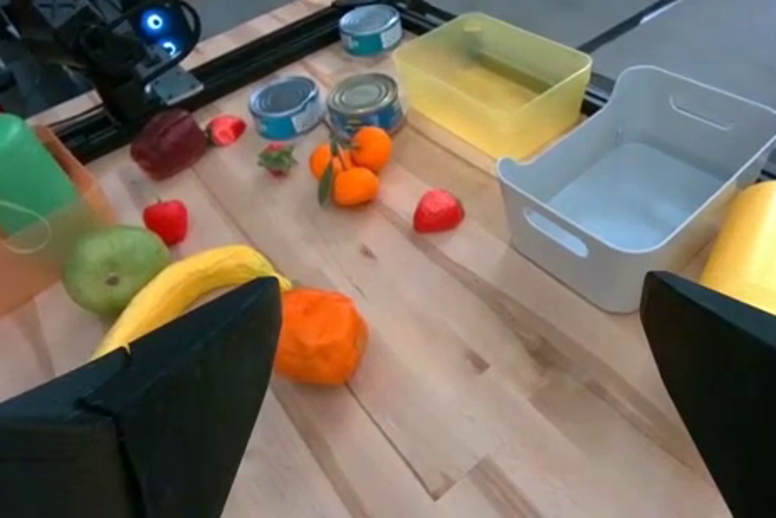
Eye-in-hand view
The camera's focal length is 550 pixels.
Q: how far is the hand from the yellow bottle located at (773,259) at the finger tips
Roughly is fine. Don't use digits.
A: Twelve inches.
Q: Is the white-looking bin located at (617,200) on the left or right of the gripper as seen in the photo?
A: Right.
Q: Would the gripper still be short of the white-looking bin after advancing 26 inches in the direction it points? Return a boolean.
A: False
